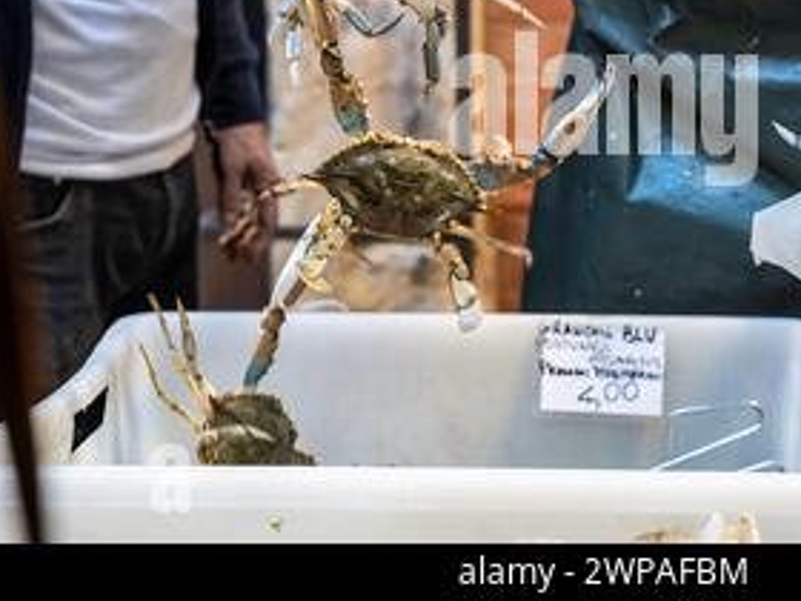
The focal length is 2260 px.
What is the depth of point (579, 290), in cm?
183.7
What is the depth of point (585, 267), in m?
1.828
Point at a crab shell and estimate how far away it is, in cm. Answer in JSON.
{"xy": [401, 187], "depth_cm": 149.8}
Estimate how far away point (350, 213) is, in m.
1.519
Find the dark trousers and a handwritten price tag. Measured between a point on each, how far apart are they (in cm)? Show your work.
Dark trousers: at (107, 256), depth ≈ 202.0 cm
Handwritten price tag: at (602, 367), depth ≈ 166.0 cm
Difference across the image ≈ 44.6 cm
Depth difference = 202.0 - 166.0 = 36.0 cm
Total distance = √(difference across the image² + depth difference²) = √(44.6² + 36.0²) = 57.3 cm
